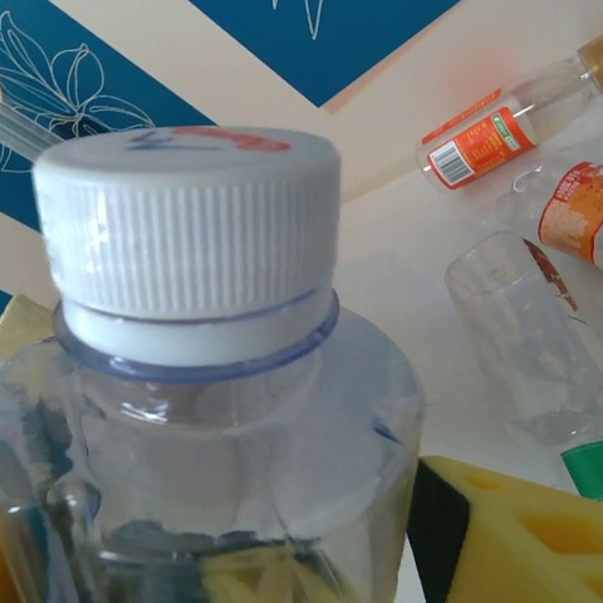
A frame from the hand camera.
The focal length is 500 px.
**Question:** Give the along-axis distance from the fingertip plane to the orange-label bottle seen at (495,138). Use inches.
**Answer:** 14.3 inches

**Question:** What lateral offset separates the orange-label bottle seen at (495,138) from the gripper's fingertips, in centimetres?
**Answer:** 21.4 centimetres to the right

